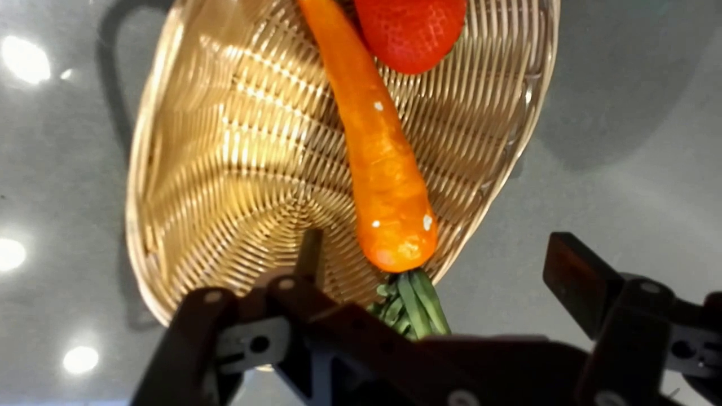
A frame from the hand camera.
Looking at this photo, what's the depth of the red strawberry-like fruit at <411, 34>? About 6.6 inches.
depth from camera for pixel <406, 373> About 3.0 inches.
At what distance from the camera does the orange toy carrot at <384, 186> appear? About 7.4 inches.
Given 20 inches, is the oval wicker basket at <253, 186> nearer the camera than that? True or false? True.
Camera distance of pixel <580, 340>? About 17.7 inches.
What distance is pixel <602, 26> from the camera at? About 10.2 inches.
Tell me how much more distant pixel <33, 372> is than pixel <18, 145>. About 1.8 inches.
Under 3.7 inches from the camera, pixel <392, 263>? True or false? False.
